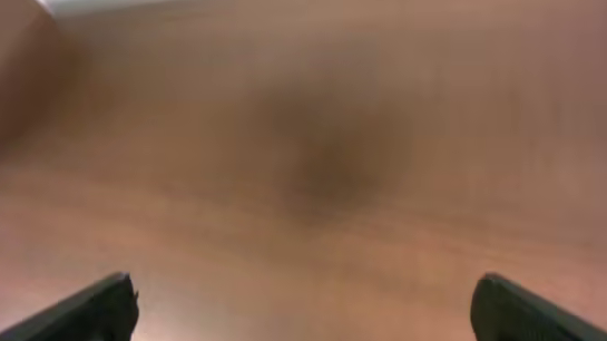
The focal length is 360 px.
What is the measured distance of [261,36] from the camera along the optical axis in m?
0.549

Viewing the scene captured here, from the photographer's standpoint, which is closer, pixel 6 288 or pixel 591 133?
pixel 591 133

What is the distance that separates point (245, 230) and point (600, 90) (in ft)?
1.242

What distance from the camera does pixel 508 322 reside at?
80mm

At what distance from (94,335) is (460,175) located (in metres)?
0.332

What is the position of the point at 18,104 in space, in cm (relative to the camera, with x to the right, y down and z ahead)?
(-57.8, -13.4, 72.2)

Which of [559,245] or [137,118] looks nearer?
[559,245]

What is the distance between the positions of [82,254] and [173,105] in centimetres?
23.8

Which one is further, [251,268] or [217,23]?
[217,23]

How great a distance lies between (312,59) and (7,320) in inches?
20.41

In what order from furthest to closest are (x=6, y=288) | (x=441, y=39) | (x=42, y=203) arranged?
(x=42, y=203) > (x=6, y=288) > (x=441, y=39)

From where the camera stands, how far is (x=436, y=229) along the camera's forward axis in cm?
33.1

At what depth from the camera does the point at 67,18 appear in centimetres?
83.8

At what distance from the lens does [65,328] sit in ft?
0.227

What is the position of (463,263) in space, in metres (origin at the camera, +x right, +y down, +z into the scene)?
(0.137, 0.079, 0.310)

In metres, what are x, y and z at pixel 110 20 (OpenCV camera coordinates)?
(-0.409, -0.318, 0.751)

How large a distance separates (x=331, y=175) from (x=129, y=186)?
288 mm

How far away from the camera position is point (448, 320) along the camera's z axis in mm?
296

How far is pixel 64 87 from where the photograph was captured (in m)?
0.687

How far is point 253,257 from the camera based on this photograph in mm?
383

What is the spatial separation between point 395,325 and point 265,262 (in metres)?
0.140

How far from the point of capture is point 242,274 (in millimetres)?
378

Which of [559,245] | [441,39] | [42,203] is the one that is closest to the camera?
[559,245]
